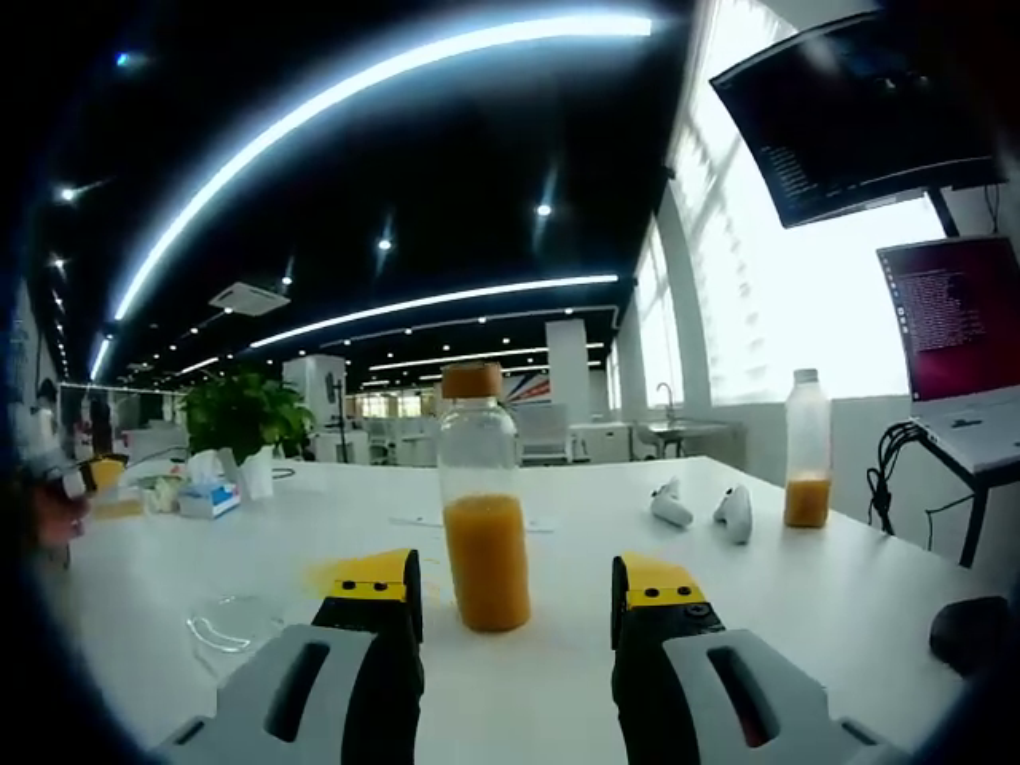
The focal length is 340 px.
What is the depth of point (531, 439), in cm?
308.2
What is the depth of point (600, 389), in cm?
501.4
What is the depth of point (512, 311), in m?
4.72
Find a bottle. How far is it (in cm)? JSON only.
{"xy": [483, 517], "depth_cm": 23.6}
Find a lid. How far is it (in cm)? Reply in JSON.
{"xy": [466, 381], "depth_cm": 24.8}
